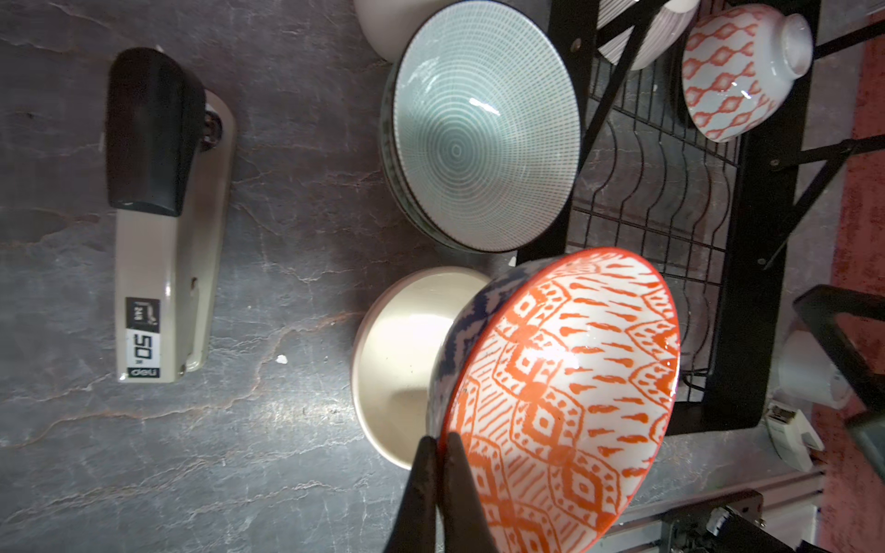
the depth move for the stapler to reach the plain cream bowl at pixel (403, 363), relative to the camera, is farther
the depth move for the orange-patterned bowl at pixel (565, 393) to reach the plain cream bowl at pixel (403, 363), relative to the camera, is farther
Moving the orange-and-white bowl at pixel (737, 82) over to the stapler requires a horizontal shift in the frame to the left.
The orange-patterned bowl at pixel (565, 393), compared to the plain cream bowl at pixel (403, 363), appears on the right side in the image.
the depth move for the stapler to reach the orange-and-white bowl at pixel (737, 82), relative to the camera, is farther
